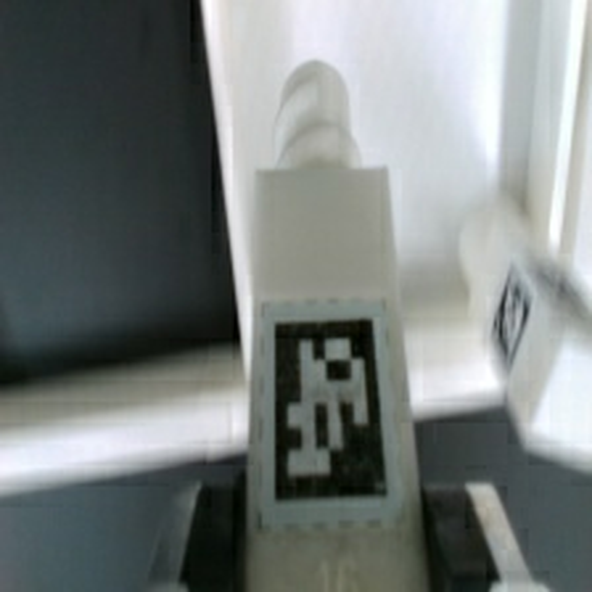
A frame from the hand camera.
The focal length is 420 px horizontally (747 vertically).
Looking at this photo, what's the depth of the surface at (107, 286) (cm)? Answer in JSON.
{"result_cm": 24.9}
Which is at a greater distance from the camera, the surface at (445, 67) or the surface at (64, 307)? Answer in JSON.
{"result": "surface at (64, 307)"}
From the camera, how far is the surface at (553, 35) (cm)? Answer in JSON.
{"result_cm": 20.3}
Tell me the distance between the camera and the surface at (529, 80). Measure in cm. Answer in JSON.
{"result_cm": 21.6}
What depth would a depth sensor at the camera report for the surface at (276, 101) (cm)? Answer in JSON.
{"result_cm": 21.9}
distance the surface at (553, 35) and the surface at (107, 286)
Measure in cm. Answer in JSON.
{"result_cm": 25.1}
